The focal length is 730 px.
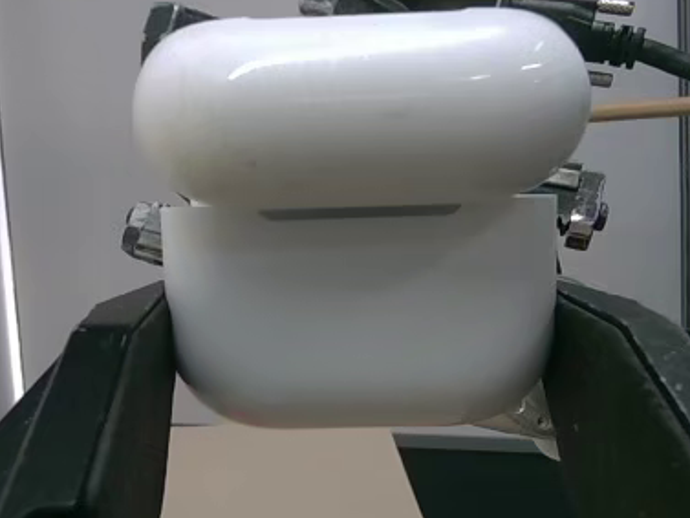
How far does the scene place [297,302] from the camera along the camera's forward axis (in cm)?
8.8

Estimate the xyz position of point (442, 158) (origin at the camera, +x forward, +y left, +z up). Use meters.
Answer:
(0.076, -0.010, 0.010)

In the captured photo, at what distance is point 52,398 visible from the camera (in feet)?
0.218

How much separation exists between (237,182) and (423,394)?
3.5cm

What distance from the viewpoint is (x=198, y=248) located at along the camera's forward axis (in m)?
0.088

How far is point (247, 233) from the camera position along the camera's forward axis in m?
0.087

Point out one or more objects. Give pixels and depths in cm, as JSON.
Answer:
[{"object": "white case", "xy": [359, 268], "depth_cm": 8.8}]

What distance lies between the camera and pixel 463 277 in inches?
3.45

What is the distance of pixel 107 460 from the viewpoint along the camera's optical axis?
0.203 feet

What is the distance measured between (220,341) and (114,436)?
0.089 ft

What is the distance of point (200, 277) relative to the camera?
0.292 ft

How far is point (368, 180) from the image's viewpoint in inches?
3.01

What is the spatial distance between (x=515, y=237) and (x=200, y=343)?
41mm

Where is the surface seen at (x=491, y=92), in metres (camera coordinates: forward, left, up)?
(0.074, -0.015, 0.017)
